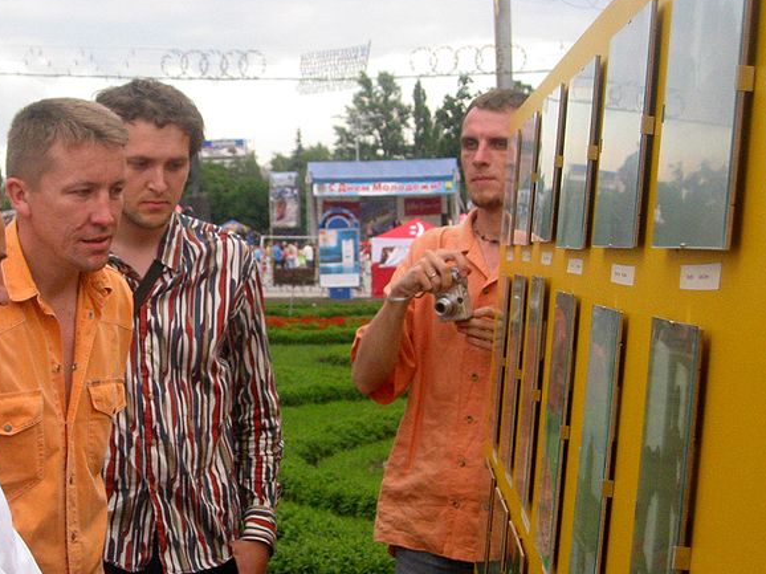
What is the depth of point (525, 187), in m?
2.62
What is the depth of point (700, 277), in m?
1.24
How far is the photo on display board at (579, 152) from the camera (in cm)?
193.8
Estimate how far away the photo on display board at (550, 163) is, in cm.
227.0
